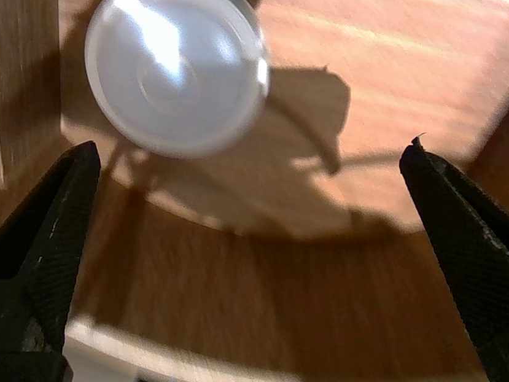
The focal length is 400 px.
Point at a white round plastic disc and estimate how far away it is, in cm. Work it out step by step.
Pixel: (178, 72)
Edges: (89, 80), (264, 49)
Span in the image = sqrt((264 - 89)^2 + (80 - 49)^2) = 178 px
Actual span ≈ 9.2 cm
Depth = focal length * actual span / span in the image = 400 * 9.2 / 178 = 20.7 cm
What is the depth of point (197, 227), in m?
0.276
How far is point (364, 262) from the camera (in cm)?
25.1
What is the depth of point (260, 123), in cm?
23.4
